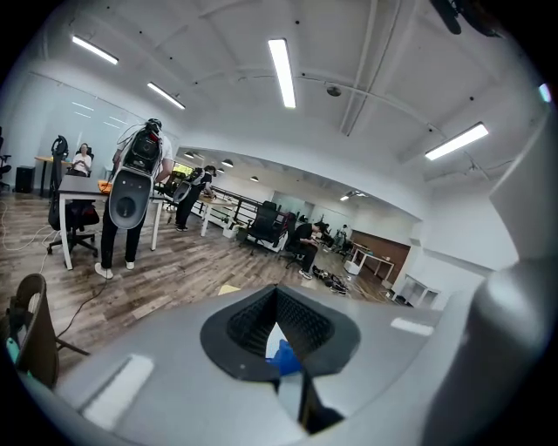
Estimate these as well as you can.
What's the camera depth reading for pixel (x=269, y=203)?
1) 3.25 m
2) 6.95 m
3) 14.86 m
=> 1)
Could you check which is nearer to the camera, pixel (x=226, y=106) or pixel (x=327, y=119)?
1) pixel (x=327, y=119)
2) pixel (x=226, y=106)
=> 1)
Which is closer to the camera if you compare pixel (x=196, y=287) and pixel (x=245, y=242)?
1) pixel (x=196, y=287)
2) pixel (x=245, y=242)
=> 1)
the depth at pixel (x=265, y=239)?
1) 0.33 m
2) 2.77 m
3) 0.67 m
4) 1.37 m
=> 2)
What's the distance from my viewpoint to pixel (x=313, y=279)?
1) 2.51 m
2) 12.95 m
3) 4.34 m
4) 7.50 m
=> 1)
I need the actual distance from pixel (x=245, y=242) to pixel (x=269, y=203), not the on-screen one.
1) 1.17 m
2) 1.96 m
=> 1)
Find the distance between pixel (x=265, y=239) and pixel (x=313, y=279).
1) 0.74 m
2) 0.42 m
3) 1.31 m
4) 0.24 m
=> 3)
